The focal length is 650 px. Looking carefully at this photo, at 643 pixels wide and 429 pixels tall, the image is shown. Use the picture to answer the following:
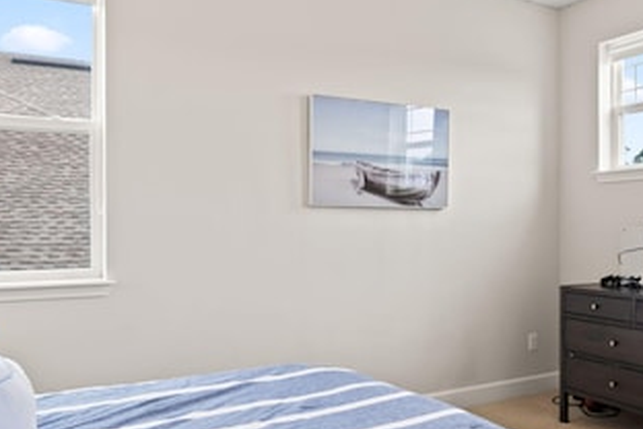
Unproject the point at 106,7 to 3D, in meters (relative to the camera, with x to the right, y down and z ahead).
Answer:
(-0.97, -0.96, 3.29)

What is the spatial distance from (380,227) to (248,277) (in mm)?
832

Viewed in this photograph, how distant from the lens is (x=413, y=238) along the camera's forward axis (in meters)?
3.95

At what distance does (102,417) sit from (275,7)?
2.42 metres

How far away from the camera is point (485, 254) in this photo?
164 inches

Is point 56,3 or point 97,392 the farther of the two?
point 56,3

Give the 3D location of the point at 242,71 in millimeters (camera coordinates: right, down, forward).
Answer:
(-389, -744, 3538)

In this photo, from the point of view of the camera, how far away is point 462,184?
410 centimetres

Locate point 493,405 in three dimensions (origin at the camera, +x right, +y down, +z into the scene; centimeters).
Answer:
(111, 123, 404)

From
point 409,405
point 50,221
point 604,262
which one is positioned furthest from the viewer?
point 604,262

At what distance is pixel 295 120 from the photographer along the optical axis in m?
3.65

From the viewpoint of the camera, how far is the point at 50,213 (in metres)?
3.27

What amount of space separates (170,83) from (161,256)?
0.85 m

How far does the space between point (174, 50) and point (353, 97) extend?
98 centimetres

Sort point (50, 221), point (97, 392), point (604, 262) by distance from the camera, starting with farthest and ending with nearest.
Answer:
point (604, 262) → point (50, 221) → point (97, 392)

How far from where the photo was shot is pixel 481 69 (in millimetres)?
4169

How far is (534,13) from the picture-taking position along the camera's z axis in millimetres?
4359

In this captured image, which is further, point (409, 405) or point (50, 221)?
point (50, 221)

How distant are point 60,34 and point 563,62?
310cm

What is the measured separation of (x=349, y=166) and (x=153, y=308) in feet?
4.18

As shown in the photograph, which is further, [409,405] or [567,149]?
[567,149]

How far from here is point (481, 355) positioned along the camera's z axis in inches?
162

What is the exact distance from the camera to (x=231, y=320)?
3499 mm
